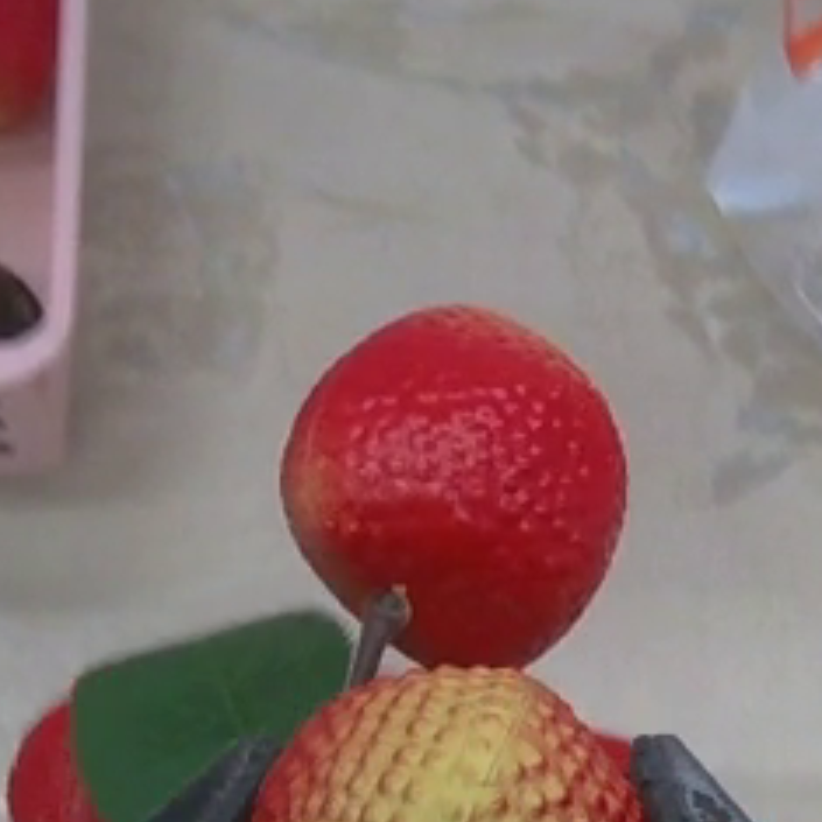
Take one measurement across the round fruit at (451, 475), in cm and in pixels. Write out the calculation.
Actual span ≈ 4.4 cm
Edge pixels: (337, 362), (582, 606)
Apparent span = √((582 − 337)² + (606 − 362)²) = 346 px
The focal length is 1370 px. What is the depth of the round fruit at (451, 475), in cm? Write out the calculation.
Distance = focal length × actual span ÷ apparent span = 1370 × 4.4 ÷ 346 = 17.4 cm
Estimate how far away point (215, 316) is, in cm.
41.5
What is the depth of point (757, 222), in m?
0.456
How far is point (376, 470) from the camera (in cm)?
16.3
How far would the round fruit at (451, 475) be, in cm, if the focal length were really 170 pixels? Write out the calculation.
Distance = focal length × actual span ÷ apparent span = 170 × 4.4 ÷ 346 = 2.2 cm
